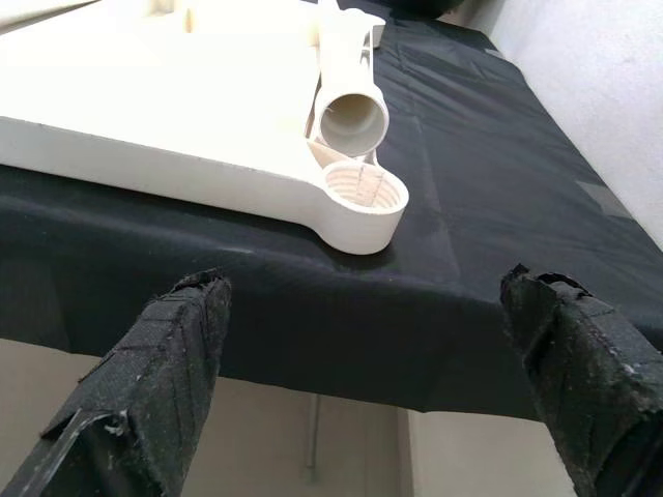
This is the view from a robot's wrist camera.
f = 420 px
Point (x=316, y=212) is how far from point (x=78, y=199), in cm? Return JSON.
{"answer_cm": 14.6}
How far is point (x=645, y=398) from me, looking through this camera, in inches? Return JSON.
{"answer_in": 2.4}
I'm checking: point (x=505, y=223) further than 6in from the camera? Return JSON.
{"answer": true}
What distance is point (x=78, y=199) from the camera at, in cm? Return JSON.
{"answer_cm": 25.5}
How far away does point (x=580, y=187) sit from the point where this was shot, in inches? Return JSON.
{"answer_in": 16.6}
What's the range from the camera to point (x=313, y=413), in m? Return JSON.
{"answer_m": 0.898}
